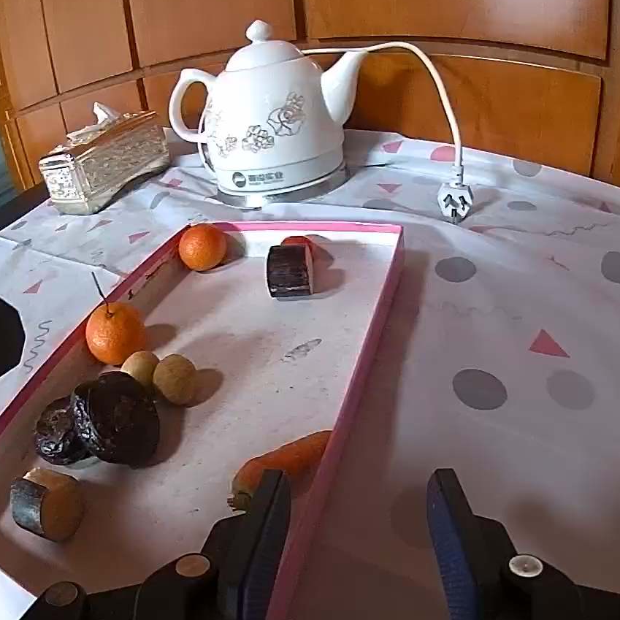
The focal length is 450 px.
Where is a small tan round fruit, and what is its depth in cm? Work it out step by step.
Pixel: (174, 375)
Endpoints: (174, 354), (174, 404)
Size in pixels = 404 − 354 = 50 px
Actual size ≈ 2.6 cm
Depth = focal length × actual size ÷ size in pixels = 450 × 2.6 ÷ 50 = 23.4 cm
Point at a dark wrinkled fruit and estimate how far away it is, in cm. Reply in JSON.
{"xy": [113, 412], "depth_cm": 18.8}
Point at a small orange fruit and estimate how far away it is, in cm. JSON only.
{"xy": [203, 244], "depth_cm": 32.3}
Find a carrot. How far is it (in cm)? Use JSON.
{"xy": [296, 458], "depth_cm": 19.2}
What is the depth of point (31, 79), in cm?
78.1
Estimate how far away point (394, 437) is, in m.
0.213
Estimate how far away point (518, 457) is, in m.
0.201
